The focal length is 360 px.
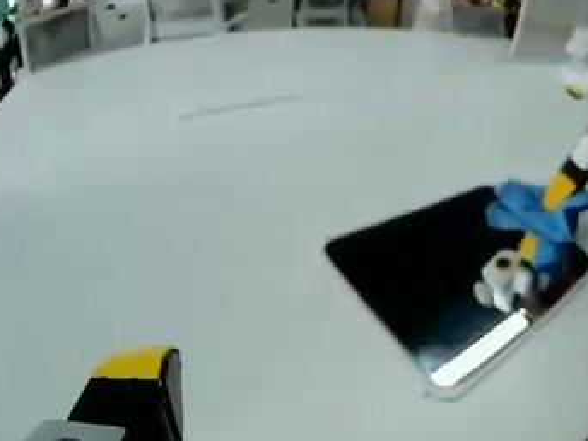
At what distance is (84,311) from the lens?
0.256 m

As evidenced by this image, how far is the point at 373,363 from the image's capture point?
22.7 cm

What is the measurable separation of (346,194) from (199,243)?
15.9cm

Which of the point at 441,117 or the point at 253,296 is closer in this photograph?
the point at 253,296

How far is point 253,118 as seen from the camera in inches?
20.61

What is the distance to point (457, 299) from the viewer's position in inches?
10.09

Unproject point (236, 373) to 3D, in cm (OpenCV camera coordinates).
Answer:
(-4.2, 10.0, 22.4)

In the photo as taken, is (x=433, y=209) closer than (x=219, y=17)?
Yes

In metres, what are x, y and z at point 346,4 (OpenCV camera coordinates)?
(0.441, -2.201, 3.215)

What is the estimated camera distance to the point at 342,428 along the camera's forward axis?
0.193m

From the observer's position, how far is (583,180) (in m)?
0.268

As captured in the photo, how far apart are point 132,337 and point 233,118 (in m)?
0.369

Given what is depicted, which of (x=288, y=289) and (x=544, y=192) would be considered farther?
(x=544, y=192)

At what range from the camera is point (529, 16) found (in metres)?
0.917

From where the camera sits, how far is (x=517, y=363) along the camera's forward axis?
212 mm

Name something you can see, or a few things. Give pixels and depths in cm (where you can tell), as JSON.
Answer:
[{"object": "blue cleaning cloth", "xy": [534, 223], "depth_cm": 30.9}, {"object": "round white table", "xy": [152, 219], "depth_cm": 34.3}, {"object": "dark rectangular mirror", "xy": [443, 284]}]

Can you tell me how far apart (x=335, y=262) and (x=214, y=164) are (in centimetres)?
20.7

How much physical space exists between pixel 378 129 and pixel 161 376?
0.473 metres
